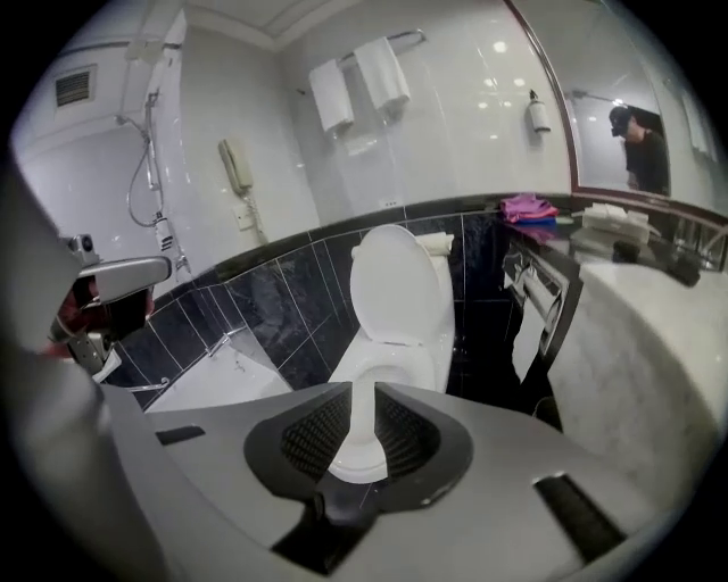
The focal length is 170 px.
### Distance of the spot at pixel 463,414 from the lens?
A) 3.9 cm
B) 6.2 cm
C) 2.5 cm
B

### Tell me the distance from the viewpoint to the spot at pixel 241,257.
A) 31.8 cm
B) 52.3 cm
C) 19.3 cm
B

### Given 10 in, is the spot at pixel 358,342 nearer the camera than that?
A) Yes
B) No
B

